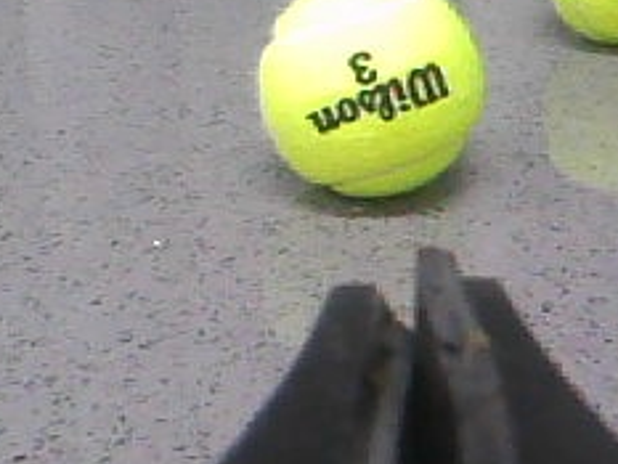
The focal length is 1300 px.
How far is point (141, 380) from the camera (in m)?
0.30
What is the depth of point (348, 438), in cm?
8.9
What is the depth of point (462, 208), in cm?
39.3
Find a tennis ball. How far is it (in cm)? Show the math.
Location: (372, 62)
Endpoints: (258, 83), (484, 83)
Span in pixels = 484 - 258 = 226 px
True span ≈ 6.6 cm
Distance from the camera = focal length · true span / span in pixels = 1300 · 6.6 / 226 = 38.0 cm
